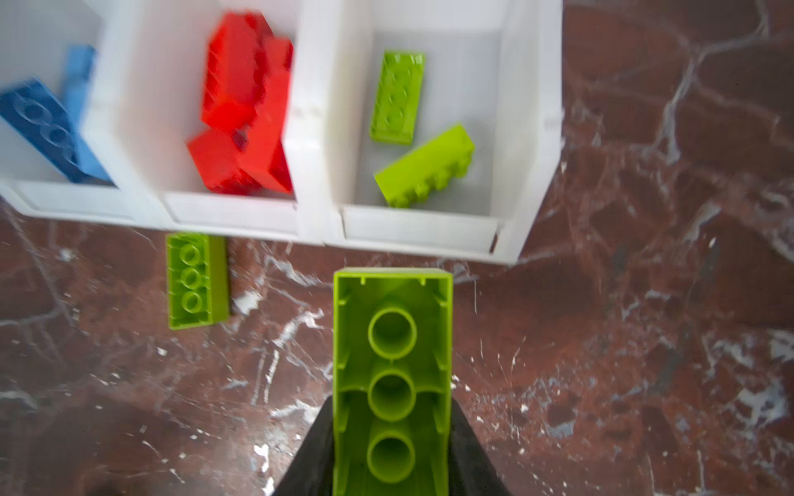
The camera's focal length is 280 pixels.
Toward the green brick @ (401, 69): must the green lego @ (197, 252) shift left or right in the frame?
right
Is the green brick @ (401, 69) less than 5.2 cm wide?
yes
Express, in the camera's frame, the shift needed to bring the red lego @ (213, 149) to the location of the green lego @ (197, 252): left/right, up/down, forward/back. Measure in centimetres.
1.7 cm to the left, 6.7 cm down, 0.8 cm forward
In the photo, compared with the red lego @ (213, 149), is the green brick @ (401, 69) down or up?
up
